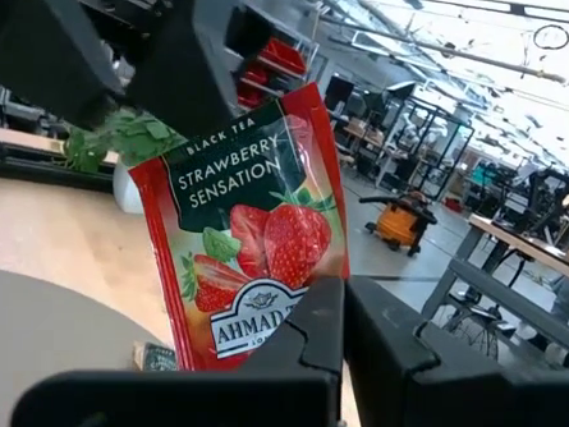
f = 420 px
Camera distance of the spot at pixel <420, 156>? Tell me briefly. Maybe 17.0 ft.
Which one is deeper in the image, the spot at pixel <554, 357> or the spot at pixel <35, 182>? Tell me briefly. The farther one is the spot at pixel <554, 357>.
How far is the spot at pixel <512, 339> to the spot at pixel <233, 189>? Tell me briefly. Around 10.1 ft.
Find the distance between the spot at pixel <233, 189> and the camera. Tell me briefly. 0.4 ft, roughly.
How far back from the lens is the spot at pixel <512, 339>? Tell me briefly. It's roughly 8.7 ft from the lens.
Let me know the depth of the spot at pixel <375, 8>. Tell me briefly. The camera is 16.9 ft from the spot at pixel <375, 8>.
